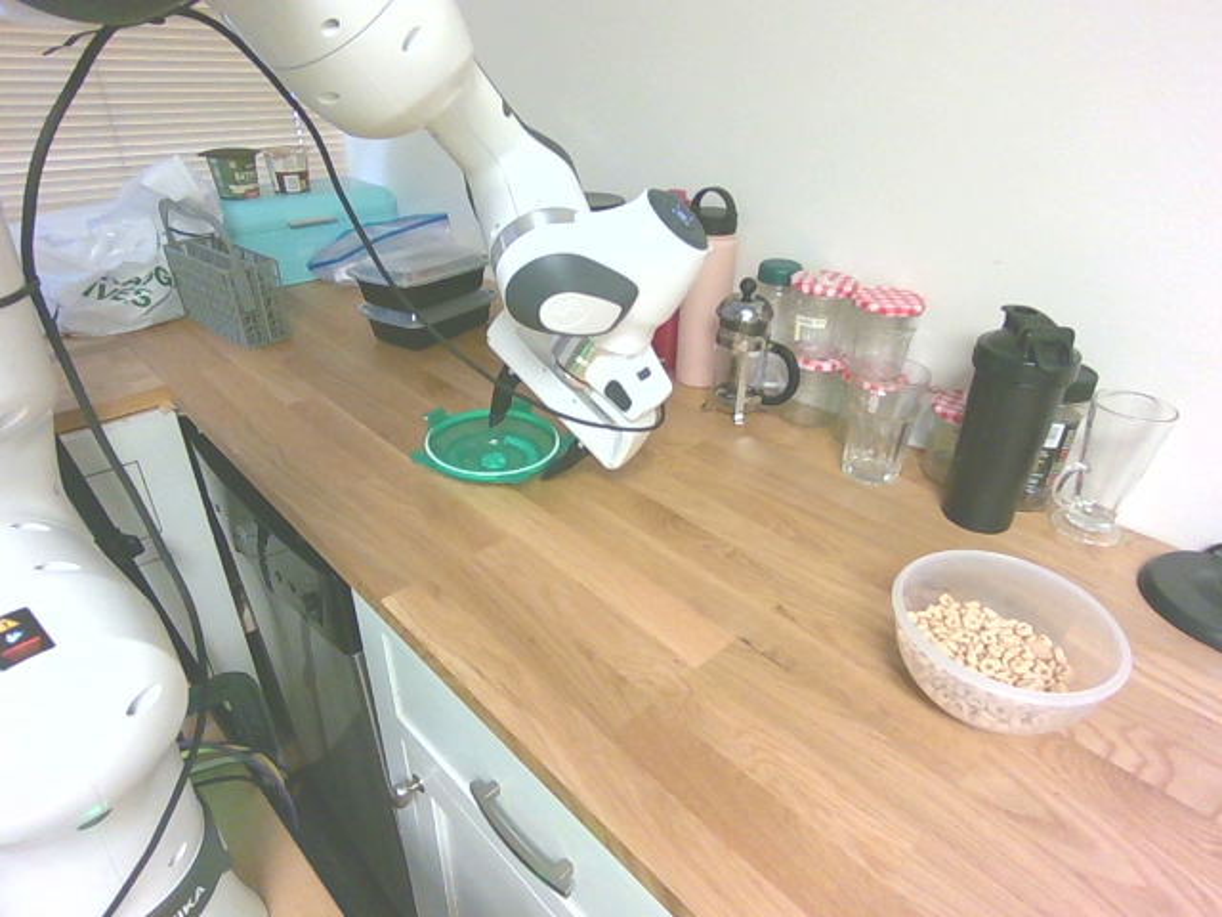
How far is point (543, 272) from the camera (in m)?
0.57
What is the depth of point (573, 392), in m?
0.75
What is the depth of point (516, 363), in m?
0.78
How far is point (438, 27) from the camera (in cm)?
39.7
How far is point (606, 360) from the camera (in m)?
0.69
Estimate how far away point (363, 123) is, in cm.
42.2
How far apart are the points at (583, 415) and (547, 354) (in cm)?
7.1
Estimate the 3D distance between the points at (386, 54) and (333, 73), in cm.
3.0
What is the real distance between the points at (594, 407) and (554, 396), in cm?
4.8
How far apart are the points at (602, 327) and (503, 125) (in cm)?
17.5
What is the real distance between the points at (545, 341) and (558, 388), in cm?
5.0
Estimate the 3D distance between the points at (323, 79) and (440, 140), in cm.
19.3
